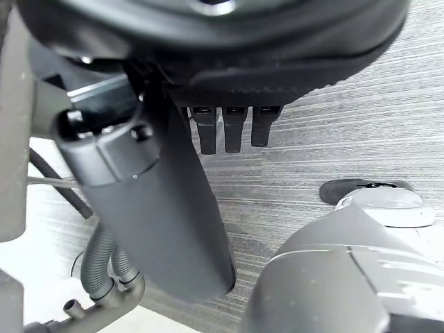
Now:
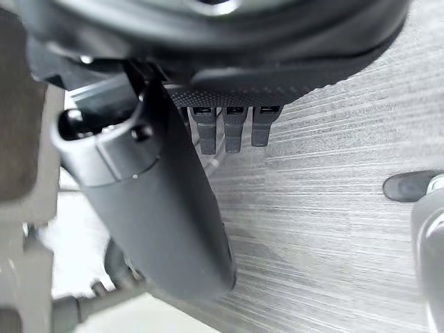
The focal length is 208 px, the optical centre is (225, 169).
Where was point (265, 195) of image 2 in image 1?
[261, 189]
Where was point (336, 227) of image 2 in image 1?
hidden
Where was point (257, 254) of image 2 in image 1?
[249, 250]
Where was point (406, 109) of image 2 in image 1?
[416, 104]
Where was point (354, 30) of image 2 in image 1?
on the gripper
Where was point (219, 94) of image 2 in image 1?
on the gripper
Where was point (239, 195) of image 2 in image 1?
[232, 188]
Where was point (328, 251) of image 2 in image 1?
hidden
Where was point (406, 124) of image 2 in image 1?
[415, 120]
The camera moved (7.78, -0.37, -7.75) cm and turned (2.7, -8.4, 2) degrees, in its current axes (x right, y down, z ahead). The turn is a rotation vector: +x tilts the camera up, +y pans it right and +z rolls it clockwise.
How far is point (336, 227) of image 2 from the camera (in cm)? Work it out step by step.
In image 1: hidden, so can't triangulate
Depth by eye ≈ 59.8 cm
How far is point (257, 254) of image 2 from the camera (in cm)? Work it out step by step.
In image 1: (249, 250)
Lens distortion: small
With the camera's turn undone = (249, 250) rotated by (-2.7, 8.4, -2) degrees = (285, 263)
Parallax in x = 285 - 257 = 28 px
Pixels from centre = 285 - 225 = 60 px
Depth = (focal length * move right - pixels from centre * move ahead) / parallax = (208 * 7.78 - 60 * (-7.75)) / 28 = (1618.24 - (-465)) / 28 = 2083.24 / 28 = 74.4 cm
